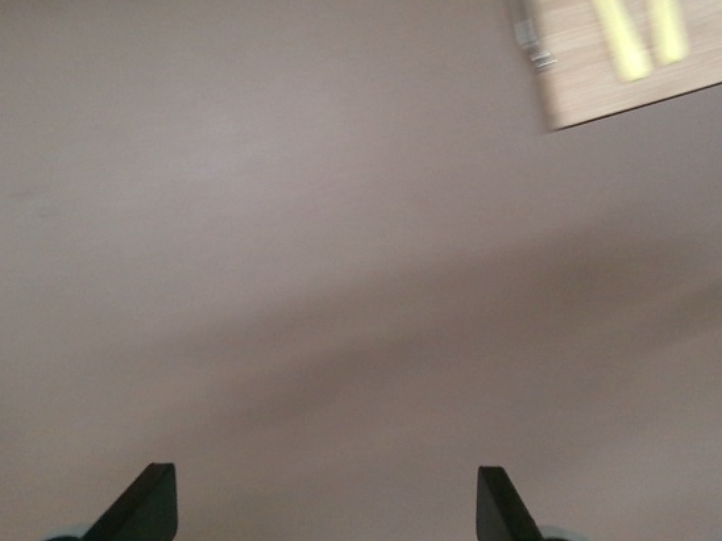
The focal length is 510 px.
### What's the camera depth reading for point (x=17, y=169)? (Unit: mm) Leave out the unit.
451

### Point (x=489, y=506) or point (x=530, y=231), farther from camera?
point (x=530, y=231)

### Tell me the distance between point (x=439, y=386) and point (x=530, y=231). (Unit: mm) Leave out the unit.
192

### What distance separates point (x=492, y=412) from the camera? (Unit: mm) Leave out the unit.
557

